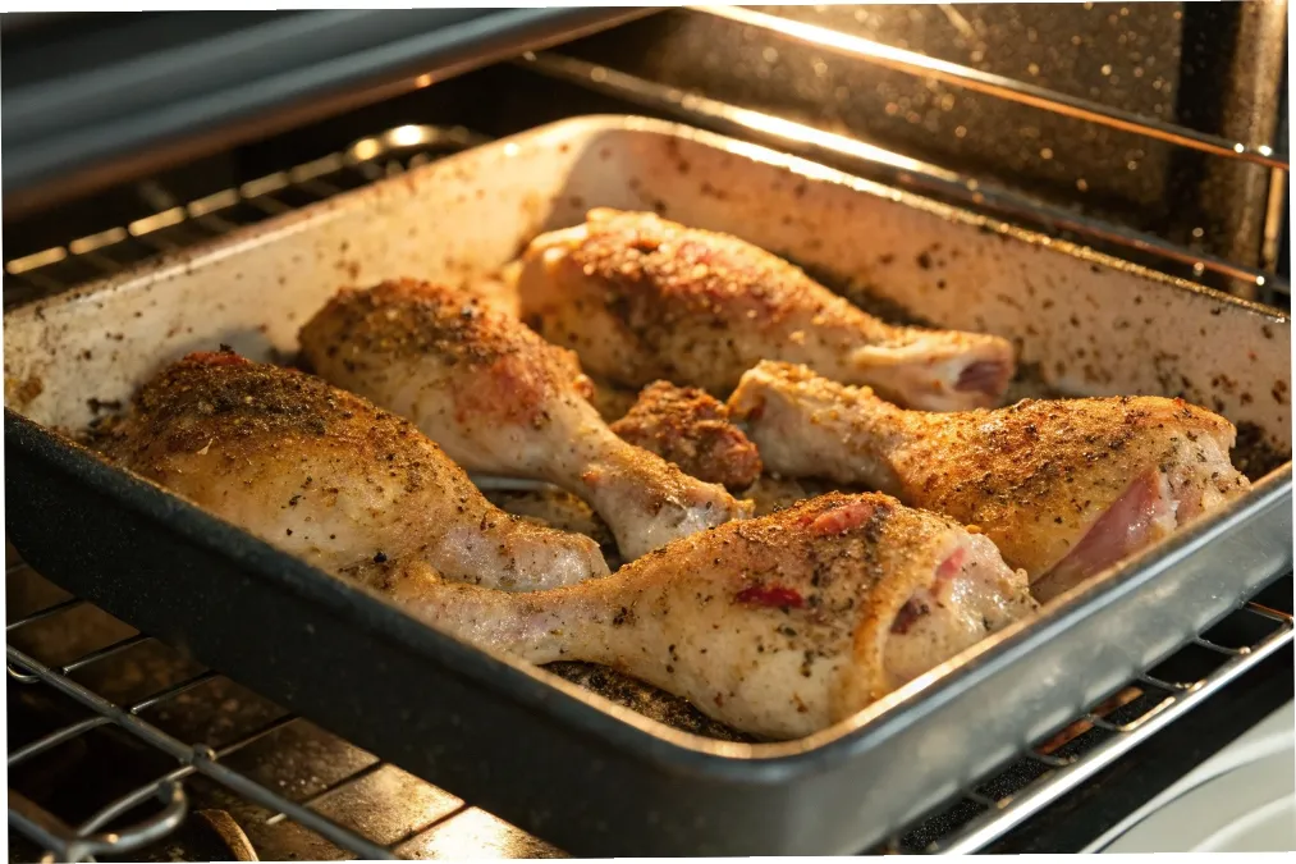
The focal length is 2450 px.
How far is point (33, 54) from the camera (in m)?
0.372
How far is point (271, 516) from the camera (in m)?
0.507
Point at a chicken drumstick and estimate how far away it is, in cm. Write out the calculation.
Location: (759, 612)
Edges: (385, 592), (1027, 597)
Size in the image = √((1027 - 385)² + (597 - 592)²) = 642 px
Real size ≈ 12.5 cm
Depth = focal length × real size / size in the image = 2450 × 12.5 / 642 = 47.7 cm
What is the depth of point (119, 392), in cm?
58.5
